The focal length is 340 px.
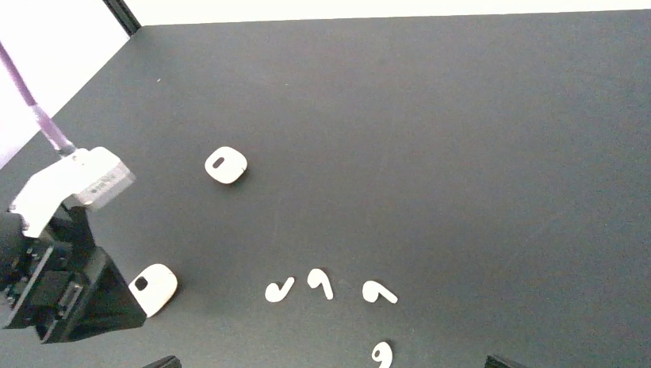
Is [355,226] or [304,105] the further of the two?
[304,105]

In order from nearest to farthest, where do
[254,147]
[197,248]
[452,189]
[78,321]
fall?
1. [78,321]
2. [452,189]
3. [197,248]
4. [254,147]

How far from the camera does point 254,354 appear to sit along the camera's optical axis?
0.313 m

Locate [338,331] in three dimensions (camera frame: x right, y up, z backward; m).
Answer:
(0.012, -0.133, -0.308)

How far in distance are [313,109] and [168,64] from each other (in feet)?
1.160

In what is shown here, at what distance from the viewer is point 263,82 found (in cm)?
54.9

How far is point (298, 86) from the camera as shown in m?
0.522

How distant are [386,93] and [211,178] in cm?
26.3

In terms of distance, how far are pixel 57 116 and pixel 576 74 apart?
84.1 centimetres

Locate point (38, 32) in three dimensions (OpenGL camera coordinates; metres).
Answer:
(-0.547, 0.288, -0.643)

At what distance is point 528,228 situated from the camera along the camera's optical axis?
0.322 metres

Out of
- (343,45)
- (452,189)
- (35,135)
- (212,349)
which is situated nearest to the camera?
(212,349)

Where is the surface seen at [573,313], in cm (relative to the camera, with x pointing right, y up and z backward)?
(20.0, -10.5, -27.6)

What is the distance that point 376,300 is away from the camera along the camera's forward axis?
1.037 ft

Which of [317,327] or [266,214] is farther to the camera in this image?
[266,214]

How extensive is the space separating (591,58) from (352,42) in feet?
1.065

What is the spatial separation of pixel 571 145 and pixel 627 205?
0.078 m

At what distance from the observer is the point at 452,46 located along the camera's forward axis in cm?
49.4

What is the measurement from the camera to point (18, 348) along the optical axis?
1.225 feet

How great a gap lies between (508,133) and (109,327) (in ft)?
1.421

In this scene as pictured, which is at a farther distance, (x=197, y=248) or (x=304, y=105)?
(x=304, y=105)

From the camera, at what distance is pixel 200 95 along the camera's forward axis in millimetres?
569

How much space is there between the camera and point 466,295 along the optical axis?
30.1 cm
